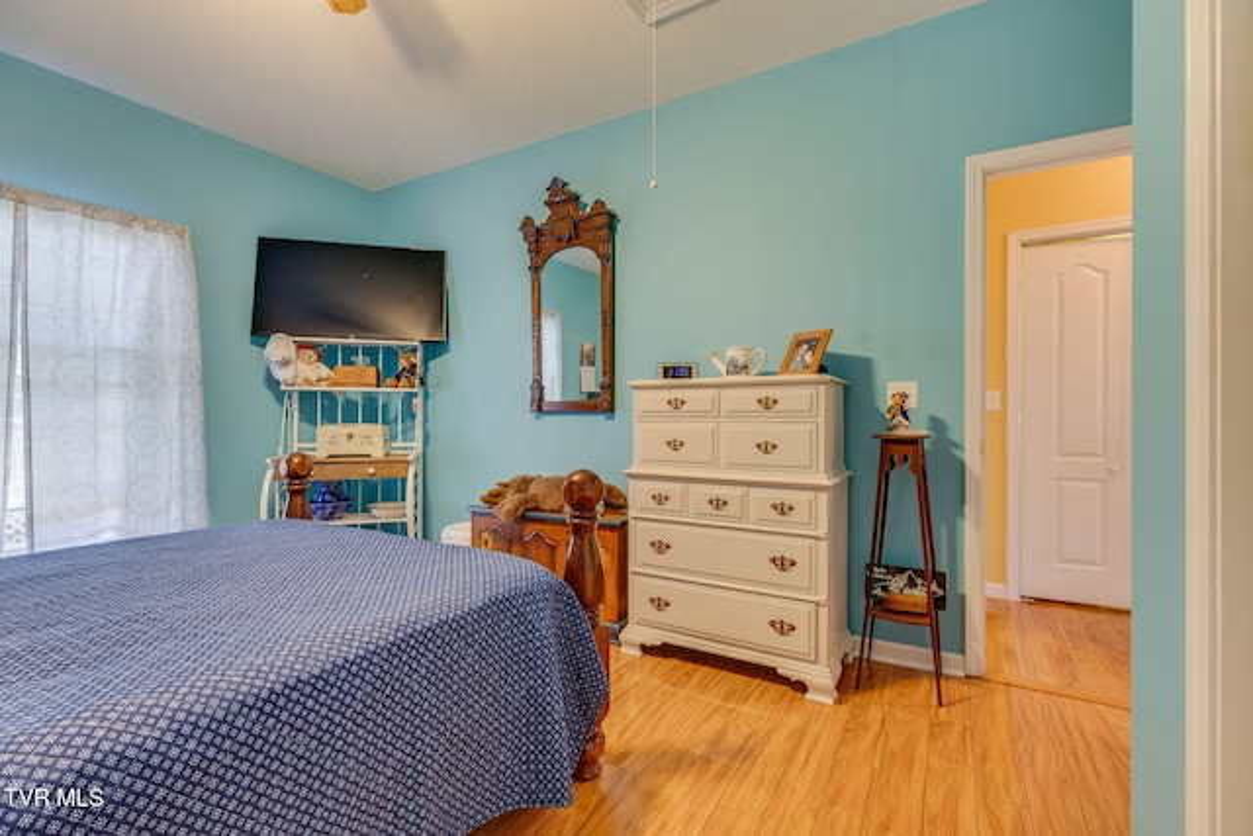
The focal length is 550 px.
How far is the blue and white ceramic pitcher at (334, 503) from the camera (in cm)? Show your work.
Edges: (311, 501), (351, 501)
True size ≈ 25.1 cm
Size in pixels = 351 - 311 = 40 px
Distance from the camera = focal length × true size / size in pixels = 550 × 25.1 / 40 = 345.1 cm
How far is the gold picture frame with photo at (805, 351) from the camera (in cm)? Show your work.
Edges: (779, 373), (832, 330)
True size ≈ 29.5 cm
Size in pixels = √((832 - 779)² + (373 - 330)²) = 68 px
Distance from the camera = focal length × true size / size in pixels = 550 × 29.5 / 68 = 238.6 cm
